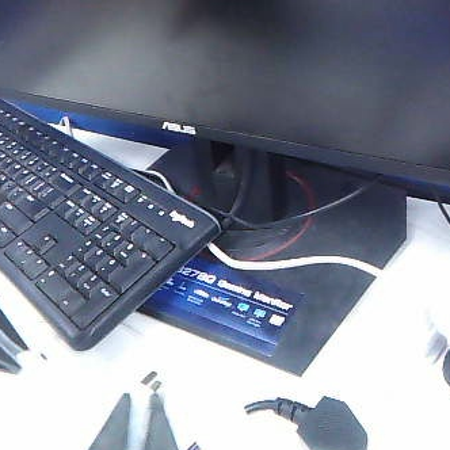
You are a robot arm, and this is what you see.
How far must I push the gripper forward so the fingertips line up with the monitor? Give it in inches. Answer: ~9 in
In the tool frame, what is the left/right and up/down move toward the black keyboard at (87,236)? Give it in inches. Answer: 4 in to the left, 10 in down
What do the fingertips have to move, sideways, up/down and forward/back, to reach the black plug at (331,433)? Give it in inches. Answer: 3 in to the right, 9 in down, 6 in forward
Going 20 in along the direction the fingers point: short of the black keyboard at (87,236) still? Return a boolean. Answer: false
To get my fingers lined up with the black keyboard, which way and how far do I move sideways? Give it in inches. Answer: 4 in to the left
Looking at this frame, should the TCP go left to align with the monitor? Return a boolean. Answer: false
